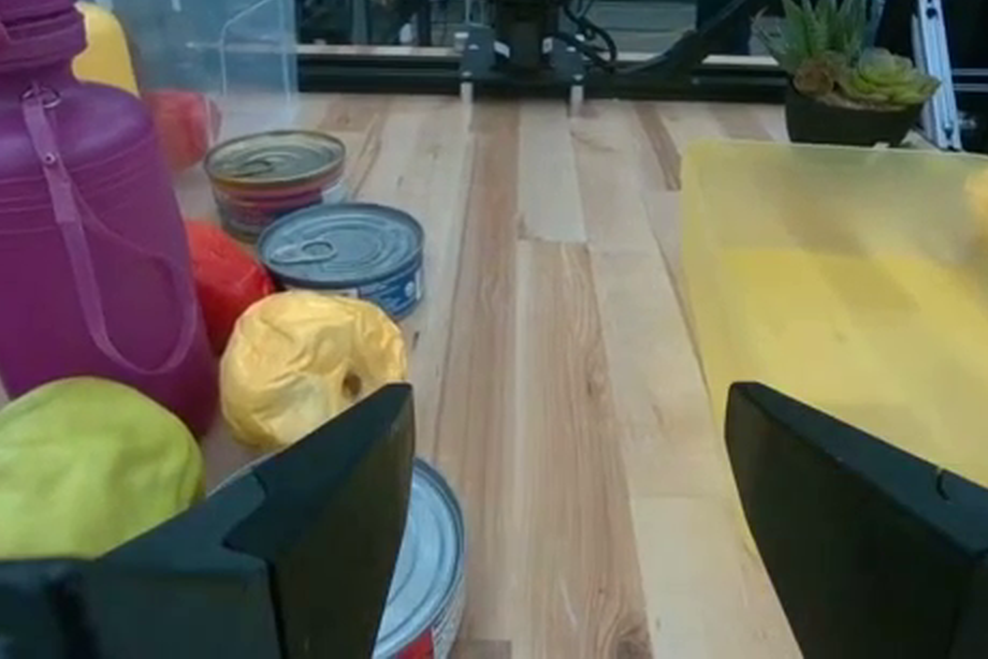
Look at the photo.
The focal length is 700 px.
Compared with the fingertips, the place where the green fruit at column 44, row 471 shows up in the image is lower.
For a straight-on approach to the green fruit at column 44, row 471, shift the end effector 5.2 inches left and 2.0 inches down.
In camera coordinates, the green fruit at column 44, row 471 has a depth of 7.0 inches.
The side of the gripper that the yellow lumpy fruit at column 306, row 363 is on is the left.
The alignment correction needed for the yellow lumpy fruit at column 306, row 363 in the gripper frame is 3.3 inches left and 2.2 inches down.
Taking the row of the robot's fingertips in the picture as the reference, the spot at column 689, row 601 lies below it.
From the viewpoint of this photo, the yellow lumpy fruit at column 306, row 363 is 9.5 inches away.
